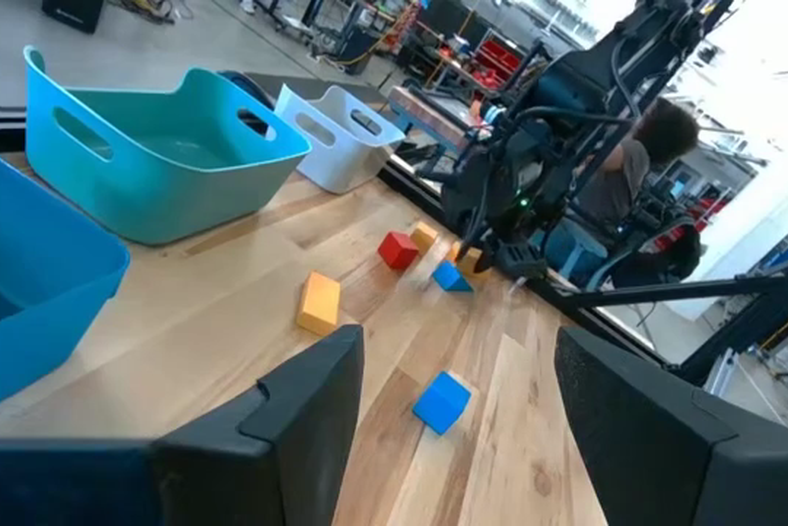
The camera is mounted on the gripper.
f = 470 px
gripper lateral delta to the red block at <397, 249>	4.2 cm left
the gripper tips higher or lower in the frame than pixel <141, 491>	higher
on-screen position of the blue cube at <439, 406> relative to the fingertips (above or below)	below
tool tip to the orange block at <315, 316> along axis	23.4 cm
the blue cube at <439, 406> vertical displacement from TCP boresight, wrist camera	16.6 cm down
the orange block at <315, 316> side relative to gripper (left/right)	left
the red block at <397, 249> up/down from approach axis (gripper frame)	10.7 cm down
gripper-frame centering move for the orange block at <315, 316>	9.5 cm left, 10.5 cm down
